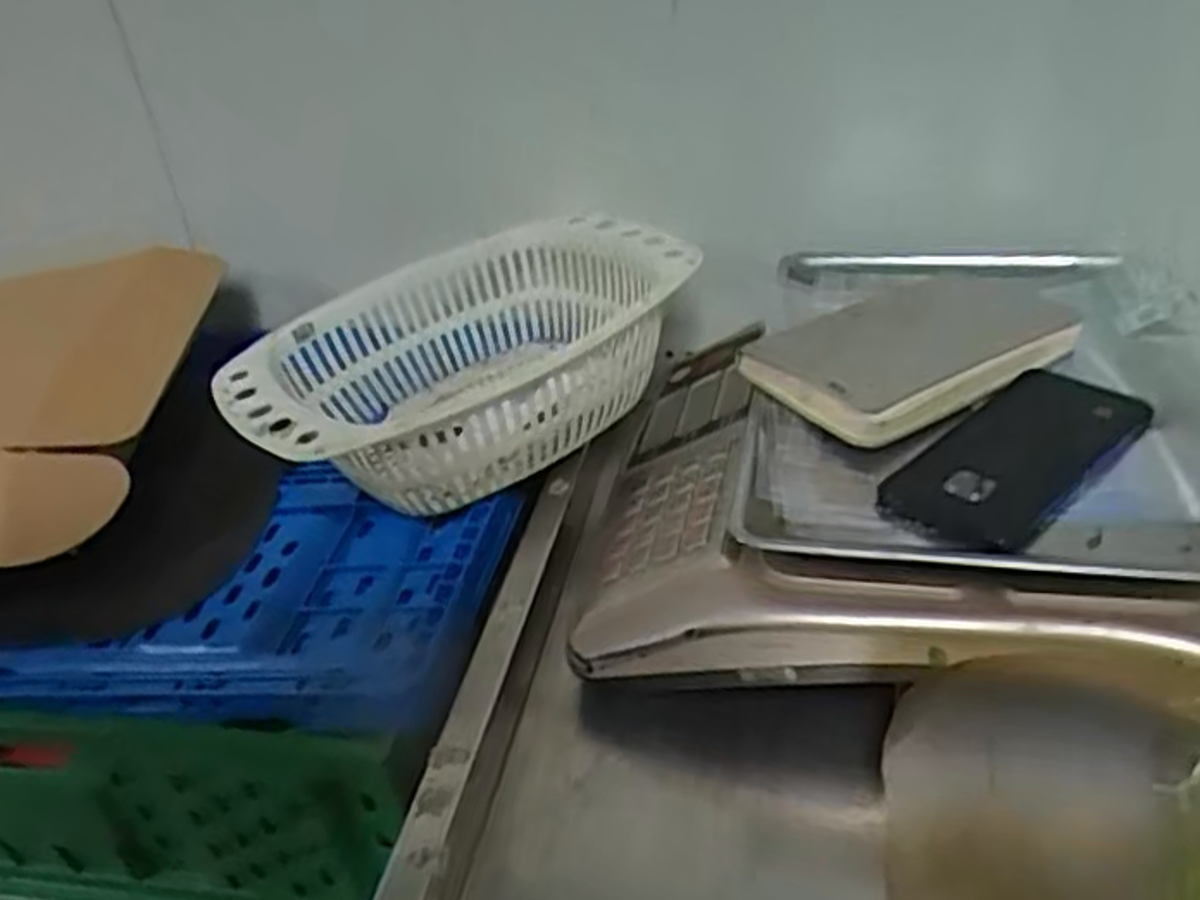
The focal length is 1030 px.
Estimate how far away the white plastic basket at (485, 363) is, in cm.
67.8
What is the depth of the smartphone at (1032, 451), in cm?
52.9
